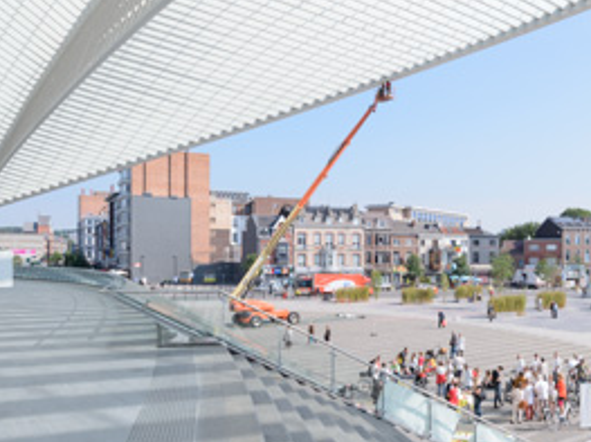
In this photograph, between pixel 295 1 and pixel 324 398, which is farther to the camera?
pixel 295 1

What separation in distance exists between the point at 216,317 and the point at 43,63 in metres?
24.2

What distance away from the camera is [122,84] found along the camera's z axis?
28.8 meters

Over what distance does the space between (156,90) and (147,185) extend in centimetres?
5541

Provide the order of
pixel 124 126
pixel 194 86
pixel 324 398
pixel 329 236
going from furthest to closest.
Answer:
1. pixel 329 236
2. pixel 124 126
3. pixel 194 86
4. pixel 324 398

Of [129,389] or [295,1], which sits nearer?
[129,389]

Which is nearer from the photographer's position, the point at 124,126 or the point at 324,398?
the point at 324,398

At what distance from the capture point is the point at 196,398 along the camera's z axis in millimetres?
8506

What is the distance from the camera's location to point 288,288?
63.6m

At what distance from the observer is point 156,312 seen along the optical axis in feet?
46.2

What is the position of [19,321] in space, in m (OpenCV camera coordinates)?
(-7.10, 2.73, 18.00)

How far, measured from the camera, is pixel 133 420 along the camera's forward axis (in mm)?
7512

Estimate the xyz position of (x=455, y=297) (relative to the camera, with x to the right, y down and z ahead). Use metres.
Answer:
(14.90, 7.12, 56.52)

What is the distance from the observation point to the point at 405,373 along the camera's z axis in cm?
1811

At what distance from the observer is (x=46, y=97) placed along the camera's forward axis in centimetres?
3380

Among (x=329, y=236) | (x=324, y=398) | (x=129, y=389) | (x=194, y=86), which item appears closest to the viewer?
(x=129, y=389)

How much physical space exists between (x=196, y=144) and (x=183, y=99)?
862 centimetres

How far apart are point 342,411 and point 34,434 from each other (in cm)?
501

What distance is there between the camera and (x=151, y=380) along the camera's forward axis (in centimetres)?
981

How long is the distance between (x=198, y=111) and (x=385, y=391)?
25929 millimetres

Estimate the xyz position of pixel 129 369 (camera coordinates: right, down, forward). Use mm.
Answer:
(-2639, 2462, 10833)

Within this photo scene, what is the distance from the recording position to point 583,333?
30.0 meters

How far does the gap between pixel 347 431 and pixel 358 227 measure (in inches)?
2673
